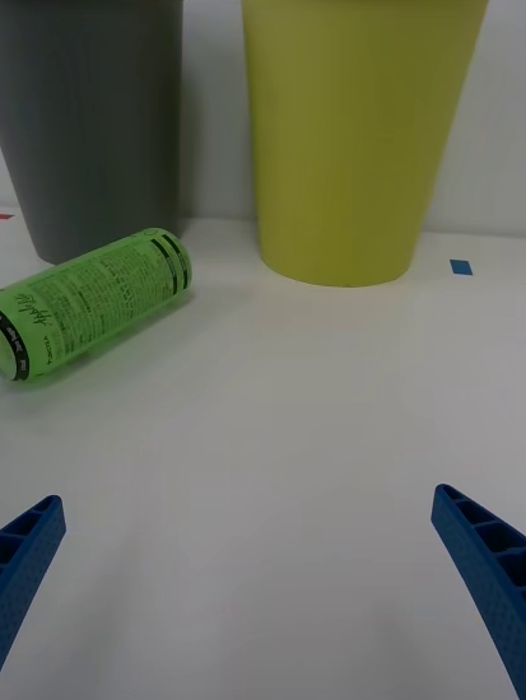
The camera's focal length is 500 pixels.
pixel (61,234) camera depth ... 18.8 inches
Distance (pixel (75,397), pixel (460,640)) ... 10.0 inches
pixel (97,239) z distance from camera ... 18.9 inches
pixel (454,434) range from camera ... 11.9 inches
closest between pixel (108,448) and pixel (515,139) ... pixel (108,448)
